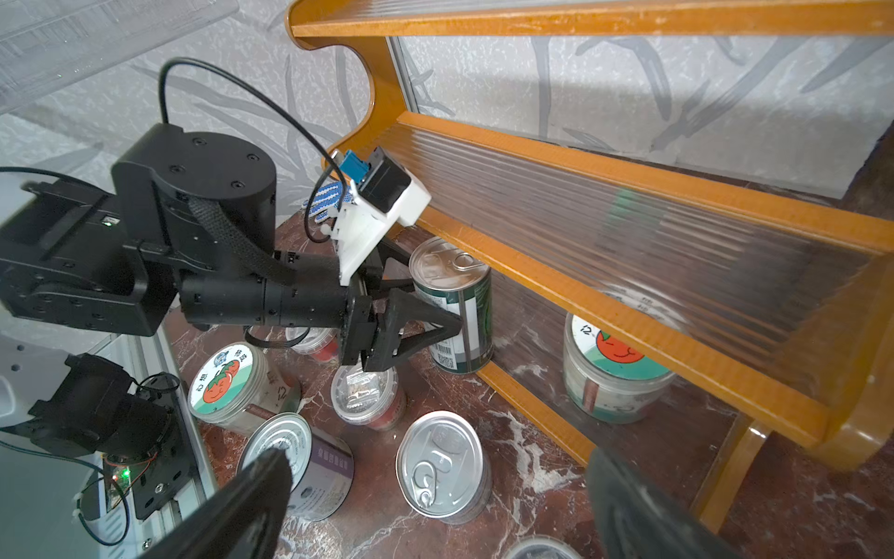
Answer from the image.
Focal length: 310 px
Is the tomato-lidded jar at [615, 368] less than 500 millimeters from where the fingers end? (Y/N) Y
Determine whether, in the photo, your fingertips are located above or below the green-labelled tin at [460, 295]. The fingertips appear below the green-labelled tin at [460, 295] in the photo.
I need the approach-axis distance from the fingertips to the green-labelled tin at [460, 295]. About 17.5 centimeters, forward only.
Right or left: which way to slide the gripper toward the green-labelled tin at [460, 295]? The green-labelled tin at [460, 295]? right.
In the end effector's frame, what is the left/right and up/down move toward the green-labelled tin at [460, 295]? Move 1.8 centimeters right and 4.2 centimeters down.
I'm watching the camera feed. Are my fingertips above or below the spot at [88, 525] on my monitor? The fingertips appear above the spot at [88, 525] in the photo.
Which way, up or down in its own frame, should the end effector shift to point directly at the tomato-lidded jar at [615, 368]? It's down.
